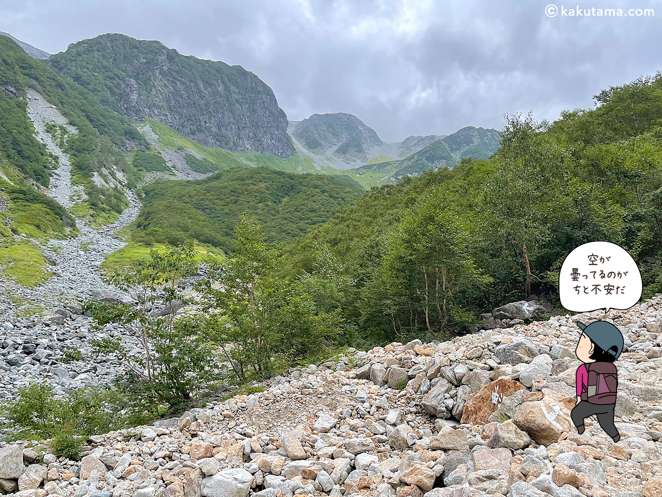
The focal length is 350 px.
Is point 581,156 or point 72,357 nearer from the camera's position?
point 72,357

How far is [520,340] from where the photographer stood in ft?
27.3

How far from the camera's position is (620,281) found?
12.7ft

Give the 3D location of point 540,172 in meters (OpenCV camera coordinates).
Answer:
(11.98, -4.31, 20.20)

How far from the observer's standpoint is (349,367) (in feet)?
37.4

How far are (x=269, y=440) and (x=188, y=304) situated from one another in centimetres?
622

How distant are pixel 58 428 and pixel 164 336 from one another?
333cm

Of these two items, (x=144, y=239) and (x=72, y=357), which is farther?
(x=144, y=239)

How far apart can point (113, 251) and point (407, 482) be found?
60.5 m

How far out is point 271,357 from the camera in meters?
14.3

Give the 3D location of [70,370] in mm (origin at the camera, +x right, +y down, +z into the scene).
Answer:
(-13511, 6342, 18375)

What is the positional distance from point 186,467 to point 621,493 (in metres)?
6.59

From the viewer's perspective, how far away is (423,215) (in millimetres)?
14859

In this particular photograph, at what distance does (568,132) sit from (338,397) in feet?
134

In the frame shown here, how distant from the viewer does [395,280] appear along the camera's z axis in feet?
52.3

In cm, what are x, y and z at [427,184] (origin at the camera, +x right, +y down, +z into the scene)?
(1392, -925, 5125)

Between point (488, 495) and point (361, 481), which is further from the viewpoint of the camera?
point (361, 481)

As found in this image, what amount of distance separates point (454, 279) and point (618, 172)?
554 inches

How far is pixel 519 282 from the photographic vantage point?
1716 cm

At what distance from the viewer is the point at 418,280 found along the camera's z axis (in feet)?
50.8

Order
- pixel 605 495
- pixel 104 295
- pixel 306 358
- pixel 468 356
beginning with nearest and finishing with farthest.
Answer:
pixel 605 495 < pixel 468 356 < pixel 306 358 < pixel 104 295

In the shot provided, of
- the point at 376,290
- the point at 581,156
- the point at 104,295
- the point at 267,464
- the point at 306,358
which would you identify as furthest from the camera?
the point at 104,295

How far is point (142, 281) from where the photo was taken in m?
10.9
